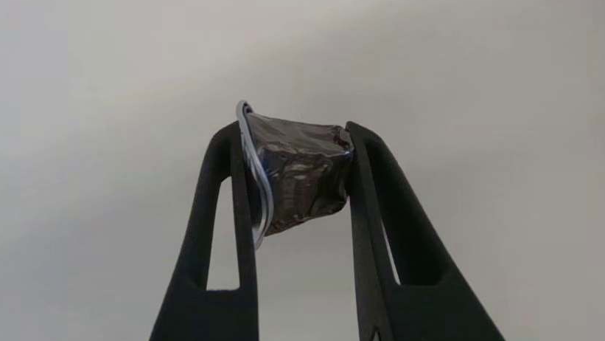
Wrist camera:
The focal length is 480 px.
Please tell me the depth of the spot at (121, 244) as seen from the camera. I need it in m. approx. 0.239m
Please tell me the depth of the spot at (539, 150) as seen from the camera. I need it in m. approx. 0.213m
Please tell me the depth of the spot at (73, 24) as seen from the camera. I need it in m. approx. 0.210m
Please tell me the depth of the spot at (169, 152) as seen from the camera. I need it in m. approx. 0.224m
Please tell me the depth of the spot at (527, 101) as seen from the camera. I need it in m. approx. 0.207m
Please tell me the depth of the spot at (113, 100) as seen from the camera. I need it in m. approx. 0.218m
